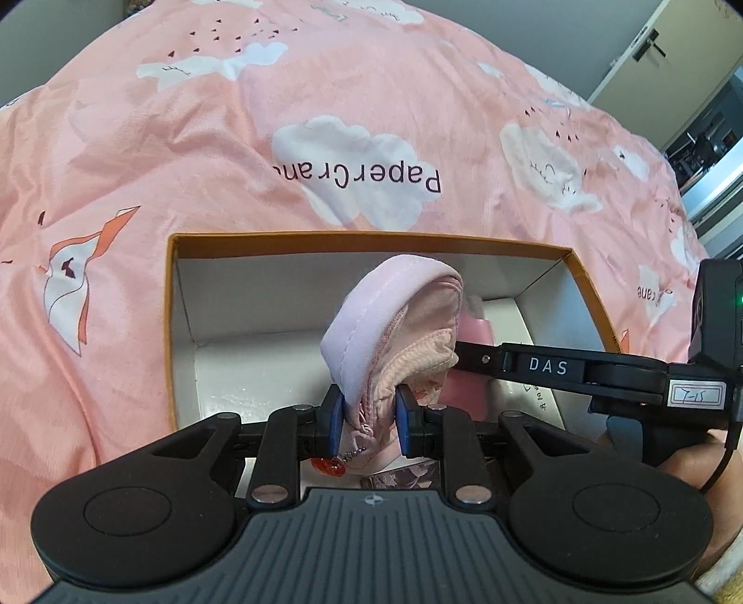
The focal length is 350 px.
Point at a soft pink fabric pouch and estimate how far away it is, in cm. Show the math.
Location: (393, 332)
Endpoints: (348, 424), (441, 262)
Size in the image = √((441 − 348)² + (424 − 262)²) = 187 px
Actual size ≈ 7.5 cm
Distance = focal length × actual size / size in the image = 350 × 7.5 / 187 = 14.0 cm
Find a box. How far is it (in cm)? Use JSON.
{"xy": [251, 305], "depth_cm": 20.4}
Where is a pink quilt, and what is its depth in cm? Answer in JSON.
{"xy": [205, 114], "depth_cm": 27.2}
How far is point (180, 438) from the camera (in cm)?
7.8
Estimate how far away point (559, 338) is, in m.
0.28
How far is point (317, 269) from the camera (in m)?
0.19
